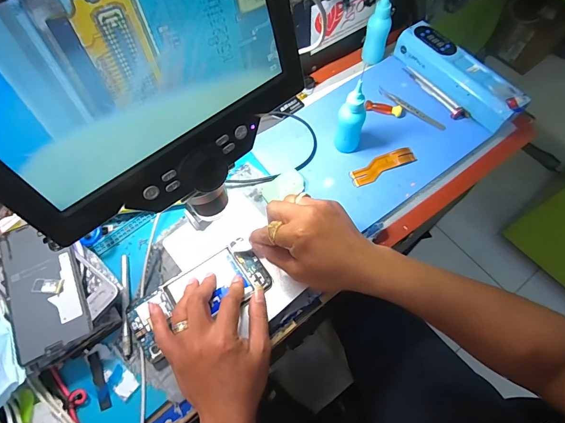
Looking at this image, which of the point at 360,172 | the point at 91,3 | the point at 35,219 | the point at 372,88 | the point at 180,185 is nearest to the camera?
the point at 91,3

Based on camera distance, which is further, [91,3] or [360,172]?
[360,172]

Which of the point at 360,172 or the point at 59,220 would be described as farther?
the point at 360,172

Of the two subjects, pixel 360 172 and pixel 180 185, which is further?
pixel 360 172

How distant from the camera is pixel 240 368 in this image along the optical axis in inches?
13.25

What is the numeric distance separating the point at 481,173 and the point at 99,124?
0.522 meters

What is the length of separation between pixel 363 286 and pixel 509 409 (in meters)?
0.438

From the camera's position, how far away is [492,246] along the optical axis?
1.244 m

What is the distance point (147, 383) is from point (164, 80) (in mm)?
337

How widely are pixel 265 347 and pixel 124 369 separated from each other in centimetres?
16.5

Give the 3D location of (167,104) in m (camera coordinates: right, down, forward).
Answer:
(-0.063, -0.059, 0.187)

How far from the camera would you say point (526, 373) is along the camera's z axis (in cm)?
35.3

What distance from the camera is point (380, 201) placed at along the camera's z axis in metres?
0.455

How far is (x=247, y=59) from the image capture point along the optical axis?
0.202 m

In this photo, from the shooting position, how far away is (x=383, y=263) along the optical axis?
0.350 m

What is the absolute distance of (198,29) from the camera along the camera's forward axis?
176 millimetres

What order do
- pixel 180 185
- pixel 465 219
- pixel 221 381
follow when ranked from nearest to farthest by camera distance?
pixel 180 185, pixel 221 381, pixel 465 219

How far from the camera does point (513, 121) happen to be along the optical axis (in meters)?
0.504

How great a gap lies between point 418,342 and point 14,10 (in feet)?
2.192

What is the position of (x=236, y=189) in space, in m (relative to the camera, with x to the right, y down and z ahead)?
(-0.064, -0.030, 0.473)

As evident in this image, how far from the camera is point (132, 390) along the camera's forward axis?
1.224ft

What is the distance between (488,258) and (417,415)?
0.891m

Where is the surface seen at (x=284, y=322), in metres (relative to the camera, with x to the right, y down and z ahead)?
(0.003, 0.133, 0.405)
